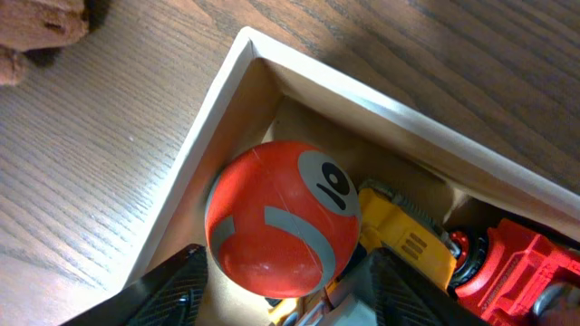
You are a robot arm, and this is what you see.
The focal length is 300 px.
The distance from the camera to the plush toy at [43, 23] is 14.2 cm.
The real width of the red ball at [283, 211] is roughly 5.4 cm.
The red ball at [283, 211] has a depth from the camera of 9.4 cm.
